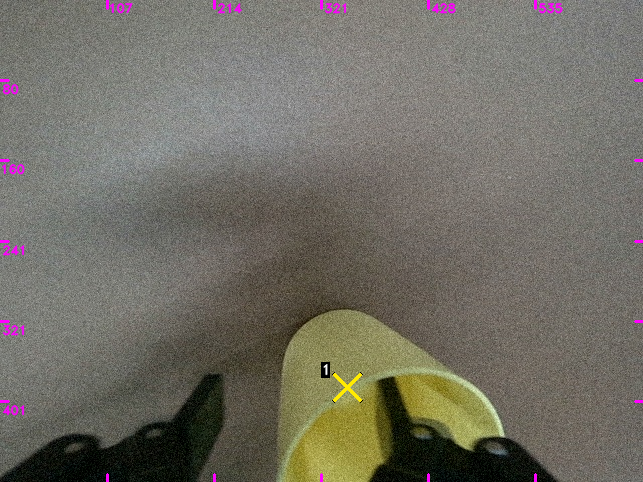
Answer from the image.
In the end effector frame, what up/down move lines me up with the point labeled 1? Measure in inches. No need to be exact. 1 up
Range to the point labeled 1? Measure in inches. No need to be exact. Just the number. 5
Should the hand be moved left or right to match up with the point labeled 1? right
